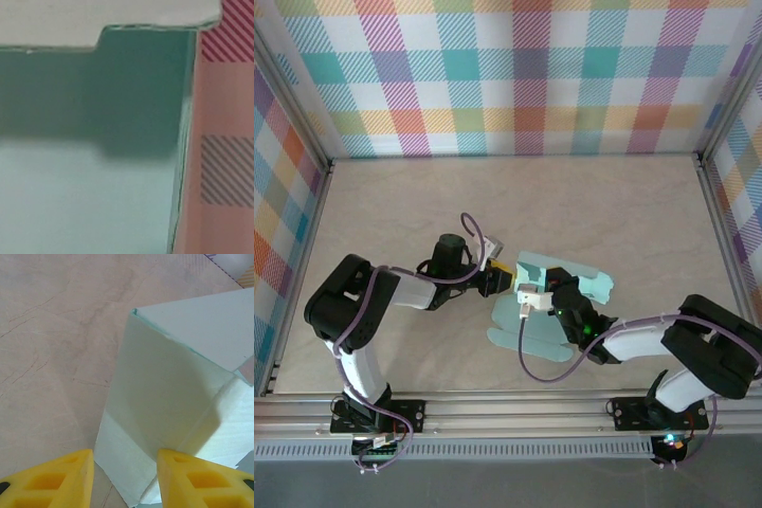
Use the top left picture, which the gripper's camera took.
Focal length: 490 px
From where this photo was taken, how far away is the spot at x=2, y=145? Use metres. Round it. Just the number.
0.15
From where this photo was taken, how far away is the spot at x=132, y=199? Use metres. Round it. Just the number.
0.14
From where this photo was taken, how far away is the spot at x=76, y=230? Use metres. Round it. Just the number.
0.15
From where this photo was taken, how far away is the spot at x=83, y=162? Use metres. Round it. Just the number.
0.15
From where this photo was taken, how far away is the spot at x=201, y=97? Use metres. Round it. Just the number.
0.57
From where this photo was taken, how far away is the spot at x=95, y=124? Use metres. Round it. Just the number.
0.15
